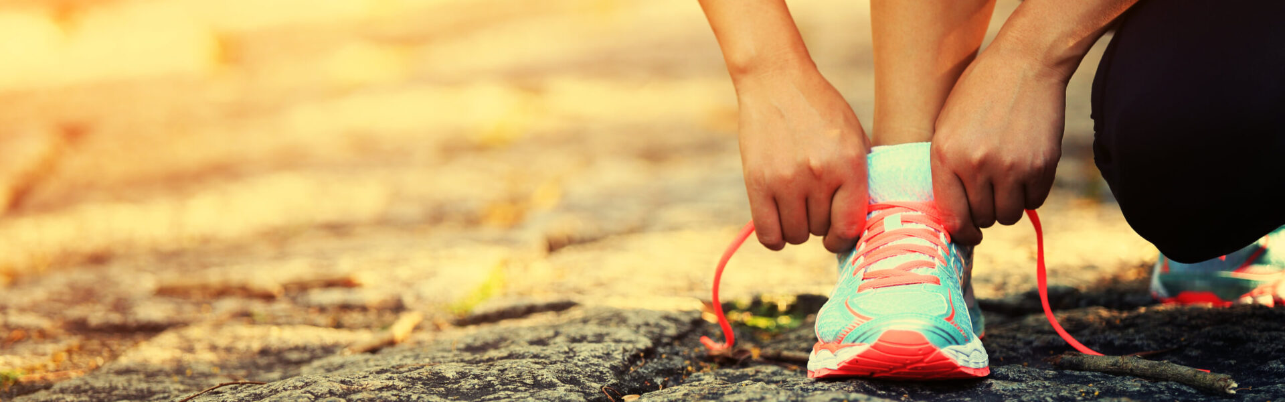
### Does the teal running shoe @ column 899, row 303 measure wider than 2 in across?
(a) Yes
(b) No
a

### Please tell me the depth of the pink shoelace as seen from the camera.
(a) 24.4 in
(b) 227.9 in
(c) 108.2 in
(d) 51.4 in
a

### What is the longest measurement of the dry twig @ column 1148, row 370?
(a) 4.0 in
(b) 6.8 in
a

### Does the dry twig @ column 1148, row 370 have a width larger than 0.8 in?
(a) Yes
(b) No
b

